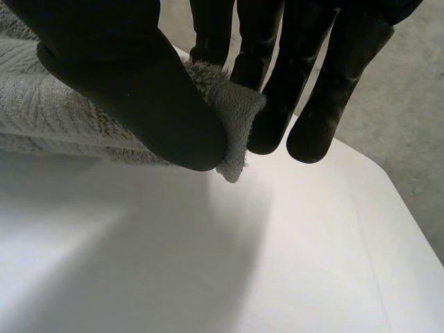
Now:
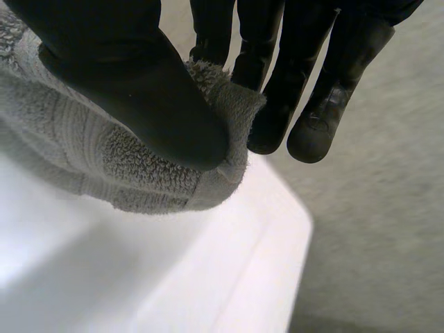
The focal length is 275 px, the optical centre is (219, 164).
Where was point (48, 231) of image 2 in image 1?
[57, 208]
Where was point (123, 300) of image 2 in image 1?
[236, 297]
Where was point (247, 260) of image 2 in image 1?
[357, 209]
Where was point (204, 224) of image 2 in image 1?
[284, 174]
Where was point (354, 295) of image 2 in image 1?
out of view
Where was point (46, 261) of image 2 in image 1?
[68, 258]
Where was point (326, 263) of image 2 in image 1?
[419, 208]
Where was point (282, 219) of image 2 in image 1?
[356, 164]
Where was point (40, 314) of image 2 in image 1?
out of view
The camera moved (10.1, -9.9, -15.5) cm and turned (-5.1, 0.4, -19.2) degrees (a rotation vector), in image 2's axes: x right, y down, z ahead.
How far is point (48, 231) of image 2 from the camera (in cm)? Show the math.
In image 1: (57, 208)
Lens distortion: small
Without the rotation = (57, 208) rotated by (5.1, -0.4, 19.2) degrees = (53, 128)
Shift in y = 128 - 231 = -103 px
Pixels from centre = 128 - 164 = -36 px
Depth = (focal length * move down - pixels from centre * move ahead) / shift = (275 * (-9.9) - (-36) * (-15.5)) / (-103) = (-2722.5 - 558) / (-103) = -3280.5 / (-103) = 31.8 cm
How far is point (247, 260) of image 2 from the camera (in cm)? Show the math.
In image 1: (357, 209)
Lens distortion: small
Without the rotation = (357, 209) rotated by (5.1, -0.4, 19.2) degrees = (334, 226)
Shift in x = 334 - 247 = 87 px
Pixels from centre = 334 - 219 = 115 px
Depth = (focal length * move right - pixels from centre * move ahead) / shift = (275 * 10.1 - 115 * (-15.5)) / 87 = (2777.5 - (-1782.5)) / 87 = 4560 / 87 = 52.4 cm
